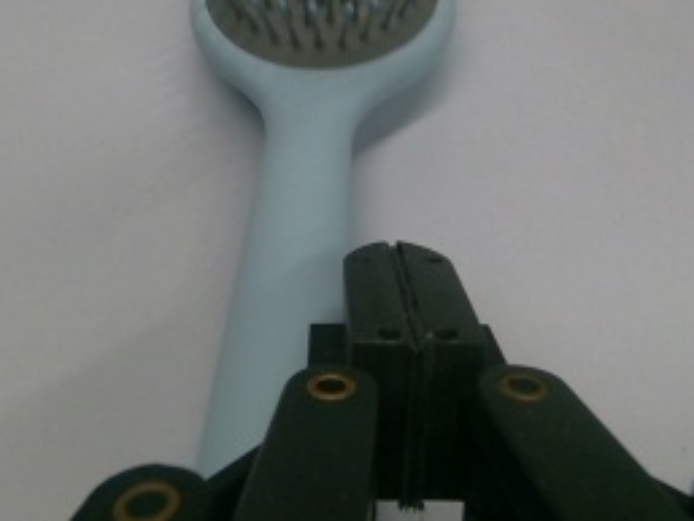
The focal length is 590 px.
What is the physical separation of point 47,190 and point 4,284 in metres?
0.027

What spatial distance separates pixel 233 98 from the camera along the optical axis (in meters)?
0.163

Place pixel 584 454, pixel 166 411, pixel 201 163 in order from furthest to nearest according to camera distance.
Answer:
pixel 201 163 > pixel 166 411 > pixel 584 454

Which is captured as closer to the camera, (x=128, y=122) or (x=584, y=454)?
(x=584, y=454)

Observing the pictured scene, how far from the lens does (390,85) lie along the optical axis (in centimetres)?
14.8

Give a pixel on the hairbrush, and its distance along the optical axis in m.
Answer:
[301, 166], 0.124 m

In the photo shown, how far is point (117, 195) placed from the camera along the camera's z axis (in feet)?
0.491

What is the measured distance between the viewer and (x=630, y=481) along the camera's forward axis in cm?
5.6

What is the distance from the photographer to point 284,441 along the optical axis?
0.062 m

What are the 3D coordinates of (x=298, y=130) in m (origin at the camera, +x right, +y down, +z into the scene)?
(-0.011, -0.029, 0.130)

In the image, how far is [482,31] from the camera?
175mm

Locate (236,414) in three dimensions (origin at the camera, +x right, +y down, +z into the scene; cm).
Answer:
(-1.8, 2.5, 9.3)

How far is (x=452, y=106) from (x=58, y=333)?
116 mm

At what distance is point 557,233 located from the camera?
14.5 centimetres

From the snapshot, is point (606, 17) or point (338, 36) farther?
point (606, 17)

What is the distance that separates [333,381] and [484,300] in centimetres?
7.2

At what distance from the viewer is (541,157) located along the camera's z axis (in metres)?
0.154

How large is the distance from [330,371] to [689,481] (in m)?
0.090
